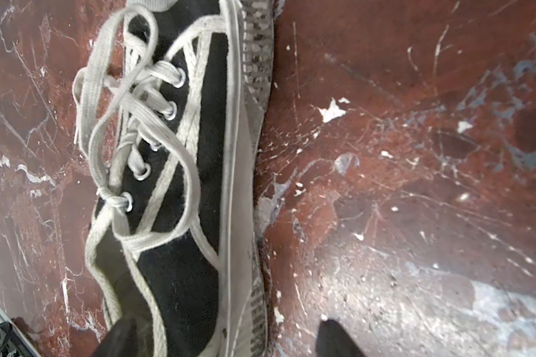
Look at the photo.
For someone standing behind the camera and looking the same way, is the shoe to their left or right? Left.
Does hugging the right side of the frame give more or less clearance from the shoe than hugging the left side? More.
